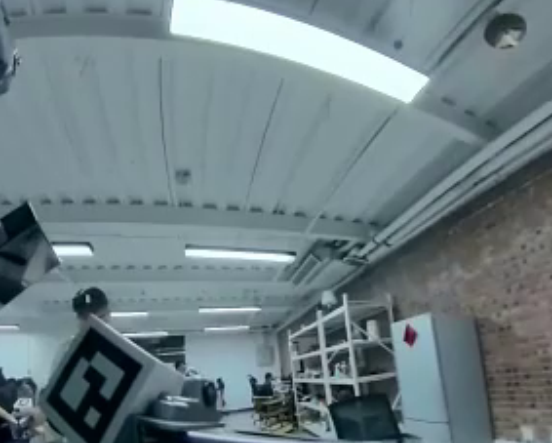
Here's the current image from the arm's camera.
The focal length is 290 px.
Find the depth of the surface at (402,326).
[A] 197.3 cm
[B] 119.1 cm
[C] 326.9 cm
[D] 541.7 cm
[A] 197.3 cm
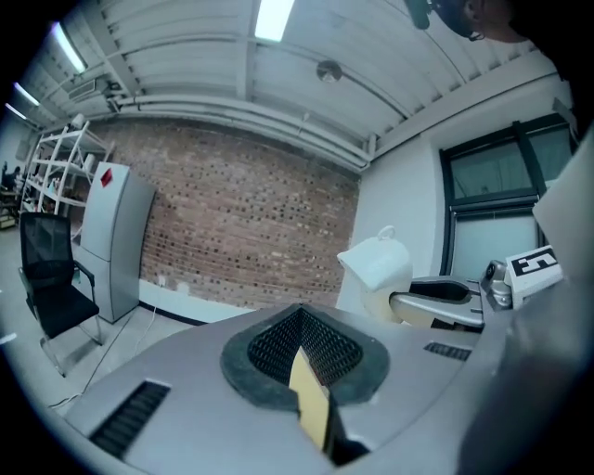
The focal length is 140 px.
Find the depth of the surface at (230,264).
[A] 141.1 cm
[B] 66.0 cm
[A] 141.1 cm
